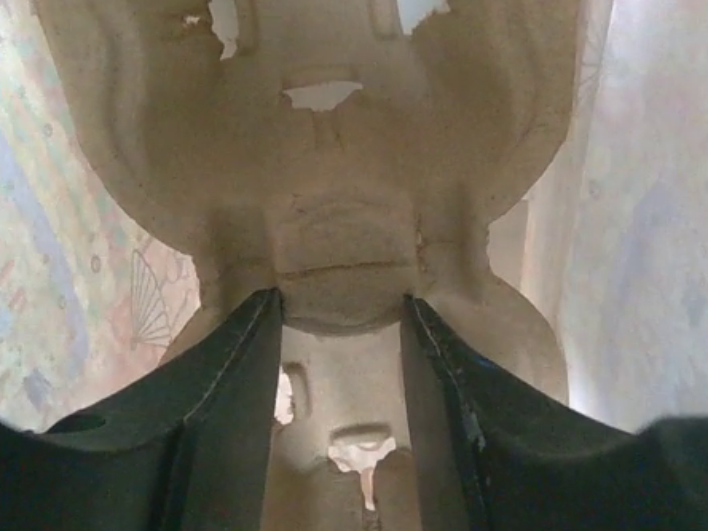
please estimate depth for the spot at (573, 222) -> In this image, the depth of the spot at (573, 222) is roughly 216mm.
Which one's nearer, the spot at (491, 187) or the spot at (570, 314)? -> Comparing how far the spot at (491, 187) and the spot at (570, 314) are from the camera, the nearer is the spot at (491, 187).
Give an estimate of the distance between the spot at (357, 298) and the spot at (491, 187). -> The estimated distance from the spot at (491, 187) to the spot at (357, 298) is 42mm.
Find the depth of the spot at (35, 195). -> The distance between the camera and the spot at (35, 195) comes out to 199mm.
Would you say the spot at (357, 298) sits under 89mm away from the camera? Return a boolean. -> False
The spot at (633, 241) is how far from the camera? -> The distance from the camera to the spot at (633, 241) is 223mm.
